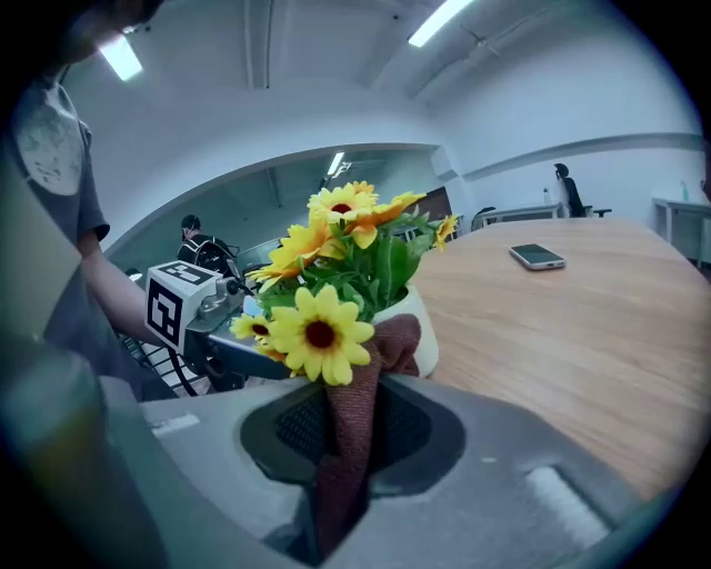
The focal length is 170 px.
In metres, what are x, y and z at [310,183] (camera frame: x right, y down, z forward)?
(-1.658, -3.527, 5.156)

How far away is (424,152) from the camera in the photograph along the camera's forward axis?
2.912m

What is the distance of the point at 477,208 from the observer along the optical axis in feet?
8.641

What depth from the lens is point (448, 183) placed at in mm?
2800

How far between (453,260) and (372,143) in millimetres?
2480

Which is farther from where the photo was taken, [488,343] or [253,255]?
[253,255]

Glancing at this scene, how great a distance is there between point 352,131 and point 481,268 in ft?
8.469

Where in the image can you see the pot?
[427, 335]

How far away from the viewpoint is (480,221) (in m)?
2.396

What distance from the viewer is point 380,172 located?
4.366m

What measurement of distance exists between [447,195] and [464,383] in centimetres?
383.5

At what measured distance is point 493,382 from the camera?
0.105 meters

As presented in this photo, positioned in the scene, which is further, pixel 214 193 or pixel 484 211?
pixel 214 193

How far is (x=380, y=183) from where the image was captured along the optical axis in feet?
15.142

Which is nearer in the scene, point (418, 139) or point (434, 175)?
point (418, 139)

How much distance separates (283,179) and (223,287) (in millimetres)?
5557

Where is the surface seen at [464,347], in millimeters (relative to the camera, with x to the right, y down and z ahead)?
(113, 65, 155)

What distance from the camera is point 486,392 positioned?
0.101m

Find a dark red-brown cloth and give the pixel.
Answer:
(372, 368)
